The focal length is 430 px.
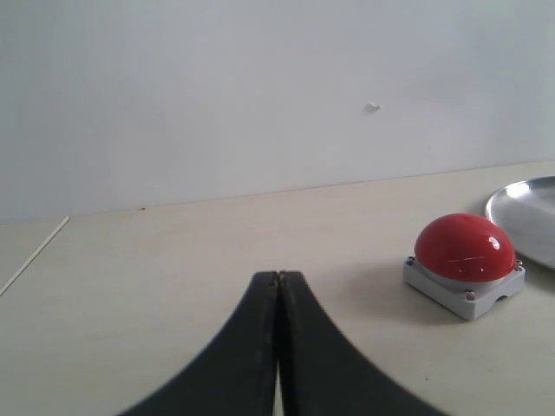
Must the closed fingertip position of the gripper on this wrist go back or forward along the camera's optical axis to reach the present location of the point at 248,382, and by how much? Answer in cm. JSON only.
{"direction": "back", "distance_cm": 5.3}

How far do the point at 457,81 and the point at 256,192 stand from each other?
1.151 ft

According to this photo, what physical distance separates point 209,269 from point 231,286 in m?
0.05

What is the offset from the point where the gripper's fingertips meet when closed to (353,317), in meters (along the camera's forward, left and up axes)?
(0.302, -0.074, -0.095)

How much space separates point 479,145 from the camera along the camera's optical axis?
0.68 metres

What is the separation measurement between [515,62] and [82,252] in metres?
0.68

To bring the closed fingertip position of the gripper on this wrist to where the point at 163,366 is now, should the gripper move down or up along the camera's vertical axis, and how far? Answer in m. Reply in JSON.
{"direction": "down", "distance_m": 0.131}

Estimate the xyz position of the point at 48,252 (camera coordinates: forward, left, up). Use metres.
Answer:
(0.621, 0.328, -0.092)

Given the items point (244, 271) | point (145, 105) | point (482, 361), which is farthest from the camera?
point (145, 105)

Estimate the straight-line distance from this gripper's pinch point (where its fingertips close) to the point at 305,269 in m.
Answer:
0.39

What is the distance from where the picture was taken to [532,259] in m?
0.46

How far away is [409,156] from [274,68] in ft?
0.85

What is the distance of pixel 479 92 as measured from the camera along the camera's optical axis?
2.102 feet

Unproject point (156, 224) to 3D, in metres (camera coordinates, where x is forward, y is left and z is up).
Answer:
(0.663, 0.186, -0.054)

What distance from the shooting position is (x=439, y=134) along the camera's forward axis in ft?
2.20

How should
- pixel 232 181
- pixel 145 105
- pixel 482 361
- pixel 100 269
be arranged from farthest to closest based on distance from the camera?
pixel 232 181, pixel 145 105, pixel 100 269, pixel 482 361

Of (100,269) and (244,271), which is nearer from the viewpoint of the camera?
(244,271)

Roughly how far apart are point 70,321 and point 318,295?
0.896ft

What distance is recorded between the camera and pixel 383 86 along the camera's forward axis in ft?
2.07

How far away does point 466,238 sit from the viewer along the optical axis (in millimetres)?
402

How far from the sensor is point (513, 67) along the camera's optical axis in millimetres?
624

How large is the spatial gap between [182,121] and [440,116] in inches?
15.47

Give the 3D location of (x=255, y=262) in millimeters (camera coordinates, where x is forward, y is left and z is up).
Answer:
(533, 26, -92)

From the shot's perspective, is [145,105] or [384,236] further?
[145,105]

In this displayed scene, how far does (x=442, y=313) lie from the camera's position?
16.27 inches

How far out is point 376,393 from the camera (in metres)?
0.06

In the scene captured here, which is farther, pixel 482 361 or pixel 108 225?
pixel 108 225
